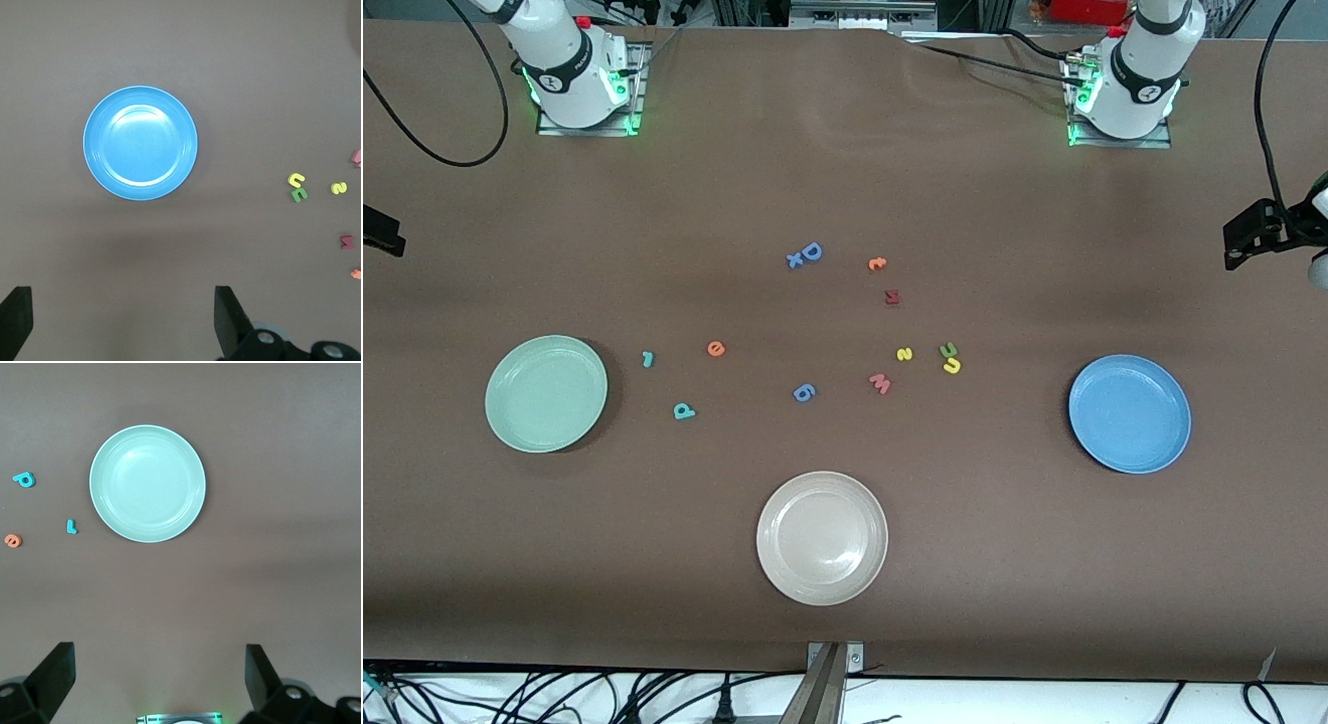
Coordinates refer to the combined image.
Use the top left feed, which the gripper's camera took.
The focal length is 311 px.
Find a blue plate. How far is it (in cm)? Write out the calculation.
Pixel: (140, 143)
Edges: (99, 102), (181, 184)
Size in the image = sqrt((181 - 99)^2 + (184 - 102)^2) = 116 px
True size ≈ 20.0 cm
Depth = focal length * true size / size in the image = 311 * 20.0 / 116 = 53.6 cm
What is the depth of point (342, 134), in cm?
55.2
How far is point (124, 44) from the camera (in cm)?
53.4
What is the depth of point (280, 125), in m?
0.551
